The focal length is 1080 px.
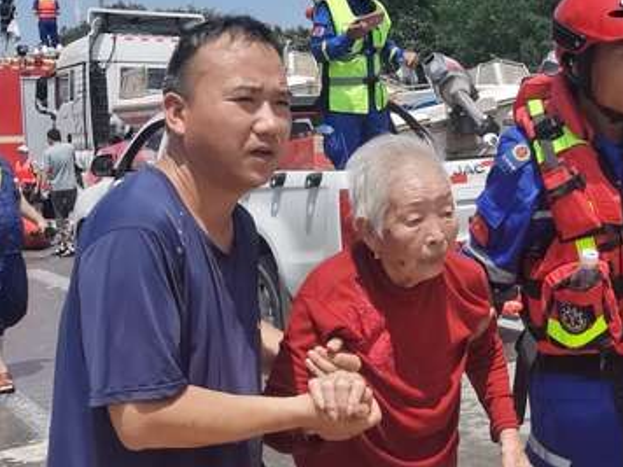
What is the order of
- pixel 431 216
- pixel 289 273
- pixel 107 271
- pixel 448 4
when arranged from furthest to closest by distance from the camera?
1. pixel 448 4
2. pixel 289 273
3. pixel 431 216
4. pixel 107 271

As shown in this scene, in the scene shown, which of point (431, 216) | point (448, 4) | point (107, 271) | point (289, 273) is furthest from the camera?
point (448, 4)

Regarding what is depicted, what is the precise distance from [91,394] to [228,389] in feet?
0.88

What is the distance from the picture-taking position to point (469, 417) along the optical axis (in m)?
5.60

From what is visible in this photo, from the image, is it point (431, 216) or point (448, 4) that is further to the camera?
point (448, 4)

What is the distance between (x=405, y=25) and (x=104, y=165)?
116 ft

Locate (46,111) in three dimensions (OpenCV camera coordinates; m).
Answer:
(-4.27, -1.99, 17.99)

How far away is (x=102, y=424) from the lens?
1786 mm

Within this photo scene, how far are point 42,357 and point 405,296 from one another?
616 centimetres

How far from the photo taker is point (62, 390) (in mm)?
1843

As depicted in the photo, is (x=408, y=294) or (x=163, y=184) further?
(x=408, y=294)

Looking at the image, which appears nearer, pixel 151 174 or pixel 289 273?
pixel 151 174

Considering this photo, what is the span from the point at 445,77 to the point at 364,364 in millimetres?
5515

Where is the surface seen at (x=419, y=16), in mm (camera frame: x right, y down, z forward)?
(4222, -8514, 42080)

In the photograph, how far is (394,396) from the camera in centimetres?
227

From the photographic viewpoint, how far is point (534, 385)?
2664mm

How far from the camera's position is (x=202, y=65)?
6.04ft

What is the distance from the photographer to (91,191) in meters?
8.82

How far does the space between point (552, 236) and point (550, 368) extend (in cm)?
32

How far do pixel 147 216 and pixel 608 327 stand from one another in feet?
3.99

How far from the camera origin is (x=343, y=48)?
20.9 ft

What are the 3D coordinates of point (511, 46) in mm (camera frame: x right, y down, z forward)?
(6725, -6300, 35776)

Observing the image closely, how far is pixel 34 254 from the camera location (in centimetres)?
1518
